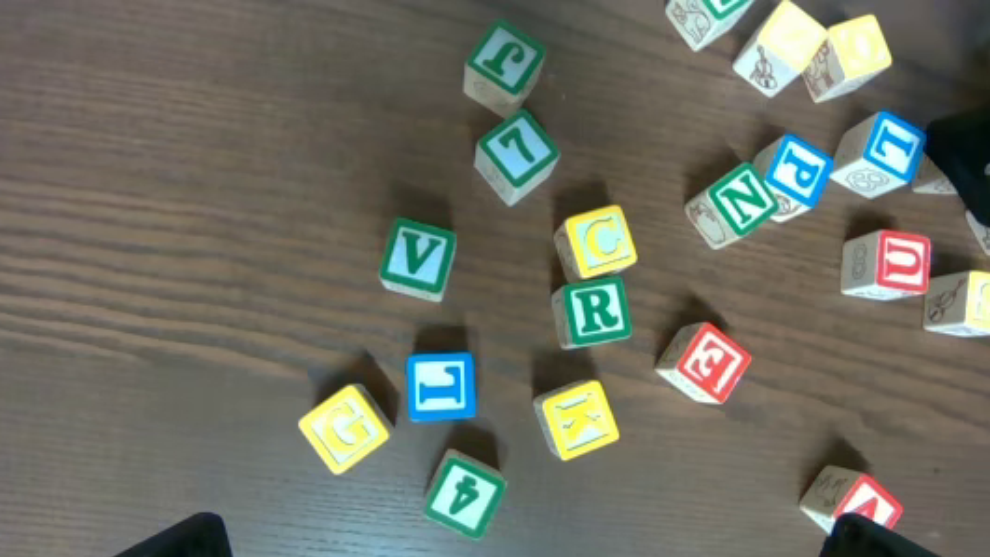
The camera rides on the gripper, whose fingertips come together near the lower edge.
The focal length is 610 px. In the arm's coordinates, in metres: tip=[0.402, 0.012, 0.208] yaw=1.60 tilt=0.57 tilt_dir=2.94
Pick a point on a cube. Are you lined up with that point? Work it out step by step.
Cube: at (343, 425)
Where the gripper would land: (457, 444)
Error right in the picture ≈ -0.053 m
Error up in the picture ≈ 0.011 m
Picture right, in the arm's axes = (cos(yaw), sin(yaw)) = (cos(1.60), sin(1.60)) = (-0.029, 1.000)
Picture up, in the arm's axes = (-sin(yaw), cos(yaw)) = (-1.000, -0.029)
Move = error right × picture right + error up × picture up = -0.053 × (-0.029, 1.000) + 0.011 × (-1.000, -0.029) = (-0.009, -0.053) m
New position = tip + move = (0.402, 0.012) + (-0.009, -0.053) = (0.393, -0.041) m
Length of the move = √((-0.009)² + (-0.053)²) = 0.054 m
Lined up (within 0.02 m)? 0.054 ≥ 0.02, so no
